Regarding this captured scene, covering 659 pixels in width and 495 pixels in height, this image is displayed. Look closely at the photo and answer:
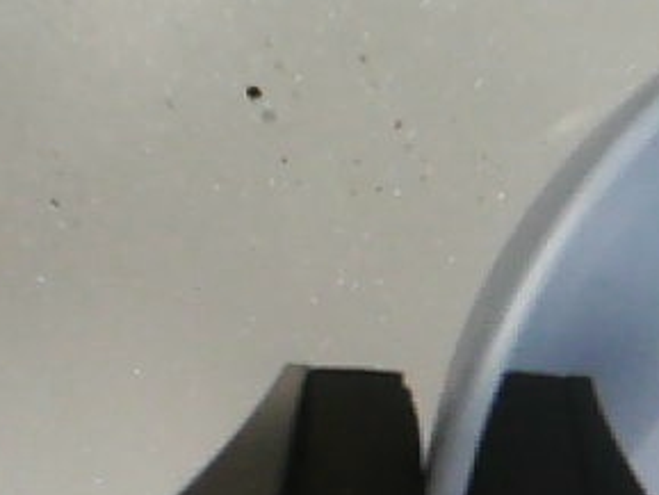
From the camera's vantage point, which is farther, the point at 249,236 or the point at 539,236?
the point at 249,236

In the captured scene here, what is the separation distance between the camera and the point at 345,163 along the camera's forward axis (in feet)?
0.668

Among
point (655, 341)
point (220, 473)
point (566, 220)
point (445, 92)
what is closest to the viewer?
point (220, 473)

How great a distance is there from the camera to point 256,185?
206 mm

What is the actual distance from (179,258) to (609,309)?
0.093 meters

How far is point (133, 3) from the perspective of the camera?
0.206 meters

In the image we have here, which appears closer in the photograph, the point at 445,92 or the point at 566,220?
the point at 566,220

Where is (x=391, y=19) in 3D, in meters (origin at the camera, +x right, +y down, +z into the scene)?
(0.011, -0.041, 0.200)

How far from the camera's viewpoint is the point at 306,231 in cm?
20.5

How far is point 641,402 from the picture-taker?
151 millimetres

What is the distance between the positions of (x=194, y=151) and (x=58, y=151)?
0.025 meters

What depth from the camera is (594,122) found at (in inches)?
7.77

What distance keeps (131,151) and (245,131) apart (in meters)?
0.021

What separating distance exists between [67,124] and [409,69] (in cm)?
6.3

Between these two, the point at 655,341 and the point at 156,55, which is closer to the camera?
the point at 655,341

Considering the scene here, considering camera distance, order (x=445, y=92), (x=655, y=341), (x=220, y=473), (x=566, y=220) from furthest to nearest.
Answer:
(x=445, y=92)
(x=655, y=341)
(x=566, y=220)
(x=220, y=473)

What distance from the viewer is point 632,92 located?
0.196m

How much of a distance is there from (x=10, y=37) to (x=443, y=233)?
0.282 ft

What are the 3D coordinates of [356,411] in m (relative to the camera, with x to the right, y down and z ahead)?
(0.003, 0.016, 0.109)

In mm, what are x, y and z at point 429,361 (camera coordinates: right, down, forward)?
(18, 21, 205)

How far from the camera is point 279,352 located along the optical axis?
208mm

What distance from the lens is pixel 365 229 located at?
0.204m
